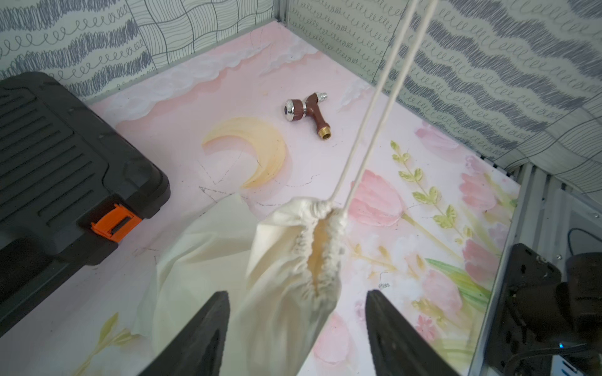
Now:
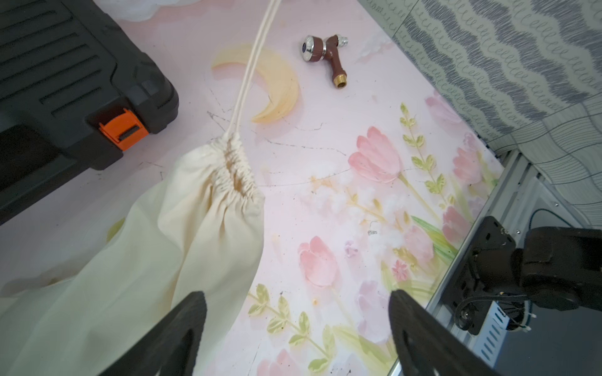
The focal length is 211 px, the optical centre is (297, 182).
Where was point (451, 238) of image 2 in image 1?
[478, 277]
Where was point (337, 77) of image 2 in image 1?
[321, 130]
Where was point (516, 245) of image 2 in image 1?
[562, 276]
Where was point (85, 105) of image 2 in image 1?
[77, 209]
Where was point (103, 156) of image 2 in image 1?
[95, 252]
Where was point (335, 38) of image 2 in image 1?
[314, 95]
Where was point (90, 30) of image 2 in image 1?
[88, 140]
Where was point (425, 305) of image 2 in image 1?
[466, 370]
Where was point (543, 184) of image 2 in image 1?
[572, 195]
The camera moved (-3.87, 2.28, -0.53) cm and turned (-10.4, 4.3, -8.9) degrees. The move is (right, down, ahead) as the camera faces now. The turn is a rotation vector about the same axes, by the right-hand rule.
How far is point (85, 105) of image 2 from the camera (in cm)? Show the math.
In image 1: (77, 209)
Lens distortion: small
With the camera's turn undone = (77, 209) rotated by (10.4, -4.3, 8.9) degrees = (40, 132)
Disparity in x = 40 - 85 = -45 px
Pixels from centre = 40 - 297 = -257 px
Depth = (focal length * move right - pixels from centre * move ahead) / disparity = (211 * (-3.87) - (-257) * (-0.53)) / (-45) = (-816.57 - 136.21) / (-45) = -952.78 / (-45) = 21.2 cm
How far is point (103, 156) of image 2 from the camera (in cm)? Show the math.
In image 1: (95, 252)
Lens distortion: small
With the camera's turn undone = (95, 252) rotated by (10.4, -4.3, 8.9) degrees = (63, 181)
Disparity in x = 63 - 103 = -40 px
Pixels from centre = 63 - 297 = -234 px
Depth = (focal length * move right - pixels from centre * move ahead) / disparity = (211 * (-3.87) - (-234) * (-0.53)) / (-40) = (-816.57 - 124.02) / (-40) = -940.59 / (-40) = 23.5 cm
